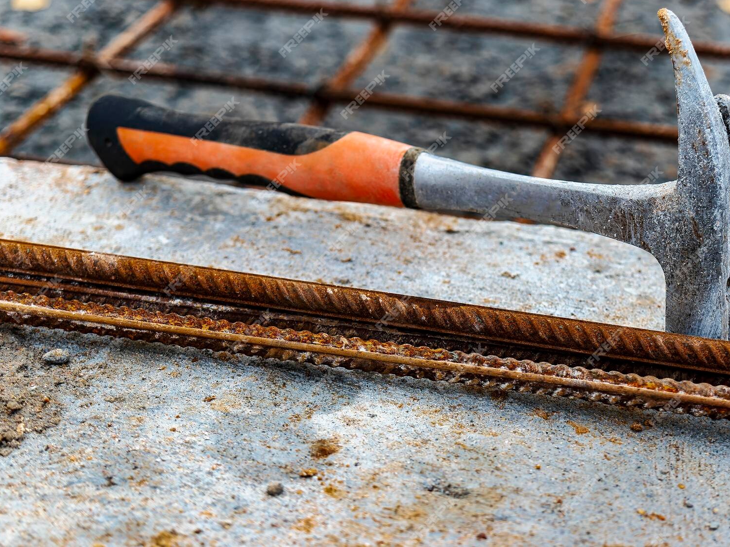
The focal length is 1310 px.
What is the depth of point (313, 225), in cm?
70.9
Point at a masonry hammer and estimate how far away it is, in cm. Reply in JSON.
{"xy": [459, 185], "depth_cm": 62.3}
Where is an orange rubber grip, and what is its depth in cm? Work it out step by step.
Location: (252, 152)
Edge pixels: (87, 126), (410, 176)
Size in pixels = √((410 − 87)² + (176 − 126)²) = 327 px
Actual size ≈ 17.1 cm
Distance = focal length × actual size / size in pixels = 1310 × 17.1 / 327 = 68.5 cm
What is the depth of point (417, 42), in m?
1.179
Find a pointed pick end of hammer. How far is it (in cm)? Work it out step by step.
Location: (693, 108)
Edge pixels: (670, 10), (703, 192)
Size in pixels = √((703 − 670)² + (192 − 10)²) = 185 px
Actual size ≈ 7.9 cm
Distance = focal length × actual size / size in pixels = 1310 × 7.9 / 185 = 55.9 cm
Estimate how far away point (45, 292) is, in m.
0.625
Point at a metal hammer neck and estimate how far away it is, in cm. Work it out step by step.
Location: (537, 198)
Edge pixels: (413, 180), (672, 194)
Size in pixels = √((672 − 413)² + (194 − 180)²) = 259 px
Actual size ≈ 12.0 cm
Distance = focal length × actual size / size in pixels = 1310 × 12.0 / 259 = 60.7 cm
